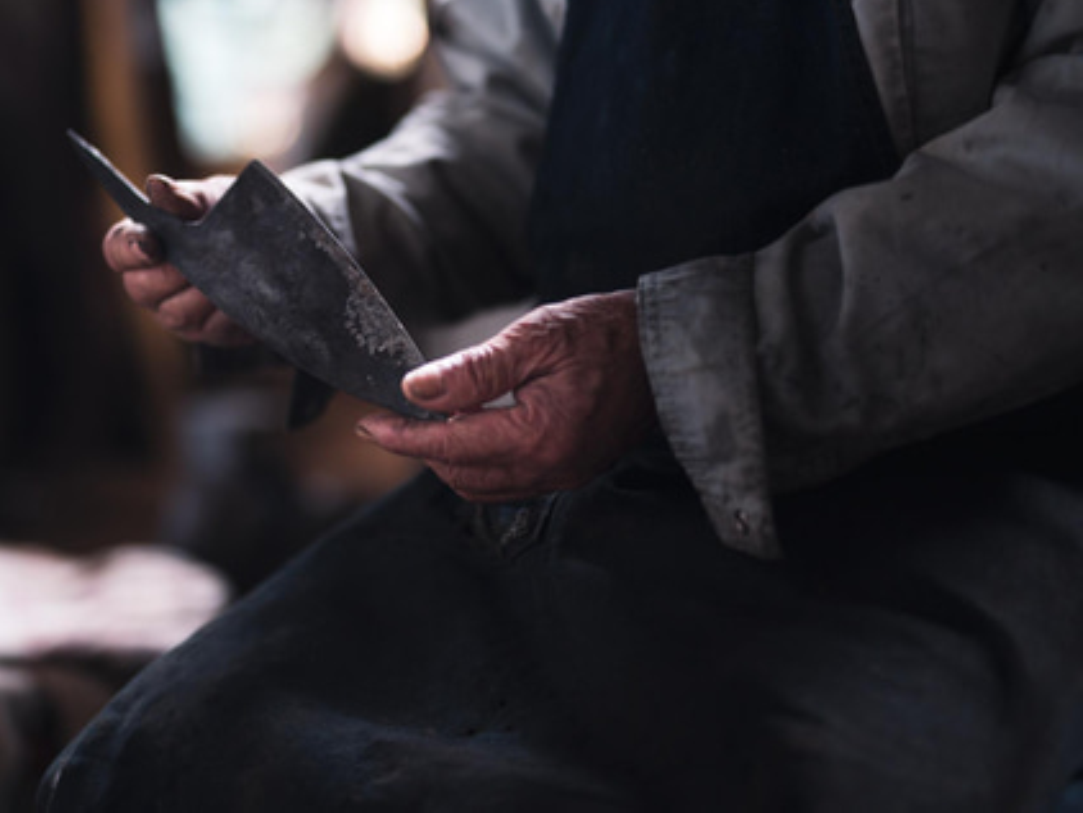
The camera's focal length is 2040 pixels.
Where along the depth axis is the dark metal blade, counting from the camera? Use a full sentence.
Answer:
The camera's distance to the dark metal blade comes out to 1.157 metres.
Estimate how far the dark metal blade at (288,285) lies from the apron bib at (699,67) in the physical scene. Use a full sentence.
Answer:
The Euclidean distance from the apron bib at (699,67) to the dark metal blade at (288,285) measures 0.276 metres.
What's the camera depth reading for the apron bib? Use a full sentence.
Answer:
The range from the camera to the apron bib is 1.199 metres.
How far off is the rolled sleeve cuff at (712,391) from whoever took this picture? Use a full sentence.
Answer:
Along the camera's viewing axis, the rolled sleeve cuff at (712,391) is 1.067 metres out.
The spot at pixel (742,319) is how far from the camera? Use a full sentence.
Answer:
The depth at the spot at pixel (742,319) is 1.077 metres.
In this photo, does the spot at pixel (973,234) lie less than 0.6 metres from the point the shot was taken from? Reply YES or NO.
Answer:
NO.
